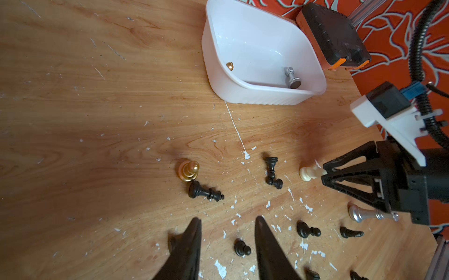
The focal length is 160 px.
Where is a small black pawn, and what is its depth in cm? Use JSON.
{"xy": [241, 247], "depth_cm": 19.3}
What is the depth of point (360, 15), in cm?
58.2
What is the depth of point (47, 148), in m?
0.152
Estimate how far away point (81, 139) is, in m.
0.165
